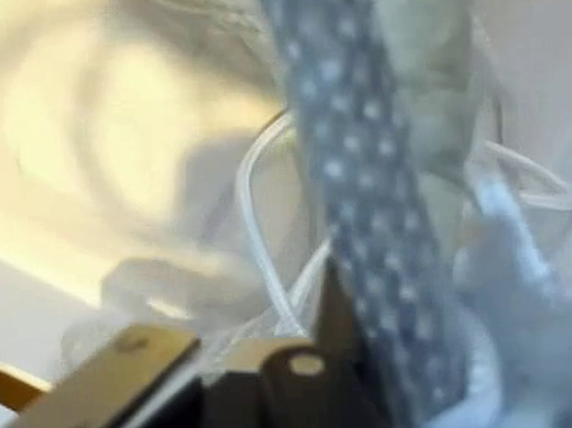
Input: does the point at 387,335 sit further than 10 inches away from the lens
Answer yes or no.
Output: No.
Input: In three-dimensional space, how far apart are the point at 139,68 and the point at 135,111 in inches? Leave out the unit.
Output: 0.7
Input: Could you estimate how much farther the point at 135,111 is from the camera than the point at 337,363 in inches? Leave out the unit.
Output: 12.0
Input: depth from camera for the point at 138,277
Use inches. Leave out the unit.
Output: 17.6
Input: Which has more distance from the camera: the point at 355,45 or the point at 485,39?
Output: point at 485,39
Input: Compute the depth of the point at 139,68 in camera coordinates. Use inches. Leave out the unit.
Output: 17.0
